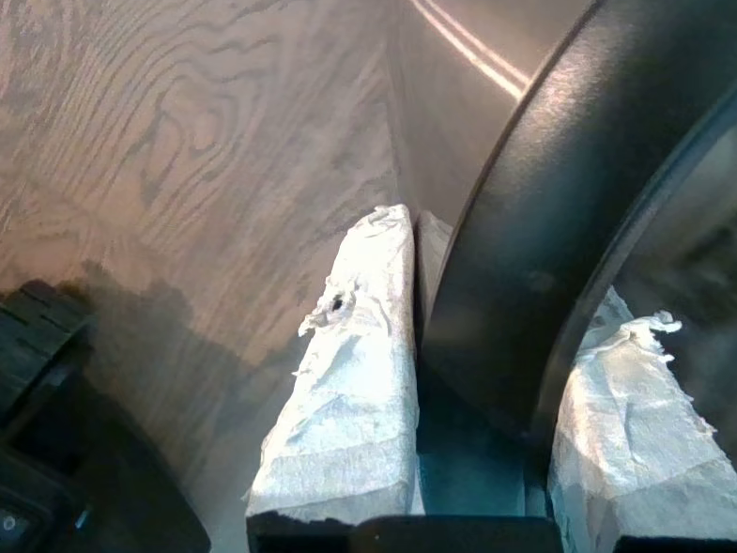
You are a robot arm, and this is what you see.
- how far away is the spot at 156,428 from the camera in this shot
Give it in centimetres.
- Estimated at 61.7 centimetres.
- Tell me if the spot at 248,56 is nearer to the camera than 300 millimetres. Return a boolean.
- false
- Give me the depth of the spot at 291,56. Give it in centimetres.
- It's 45.7 centimetres away.
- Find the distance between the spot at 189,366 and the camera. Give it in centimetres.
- 58.2 centimetres, roughly.
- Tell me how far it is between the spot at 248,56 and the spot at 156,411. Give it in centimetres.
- About 35.0 centimetres, straight-line.
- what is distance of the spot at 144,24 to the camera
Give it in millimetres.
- The spot at 144,24 sits about 457 millimetres away.
